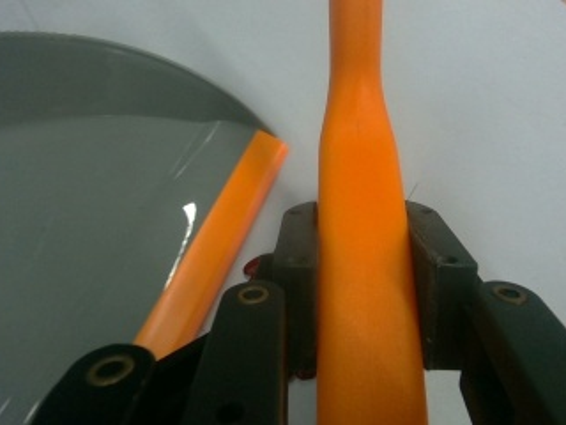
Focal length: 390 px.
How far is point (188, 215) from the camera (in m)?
0.165
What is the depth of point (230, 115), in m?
0.192
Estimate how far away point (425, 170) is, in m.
0.184
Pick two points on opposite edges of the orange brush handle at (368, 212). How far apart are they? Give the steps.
True size: about 2.1 cm
Endpoints: (319, 212), (404, 212)
Size in pixels = 404 - 319 = 85 px
